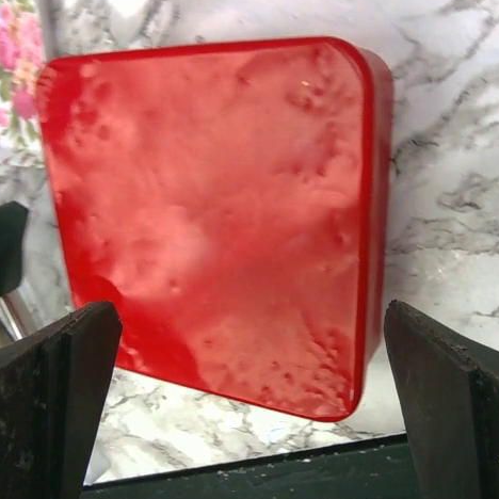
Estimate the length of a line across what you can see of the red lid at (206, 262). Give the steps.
Physical span ≈ 18.1 cm
Opposite edges: (200, 389), (217, 44)
Span in the image = sqrt((217 - 200)^2 + (389 - 44)^2) = 345 px
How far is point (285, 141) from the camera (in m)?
0.199
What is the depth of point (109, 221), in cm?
25.4
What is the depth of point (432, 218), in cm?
24.4
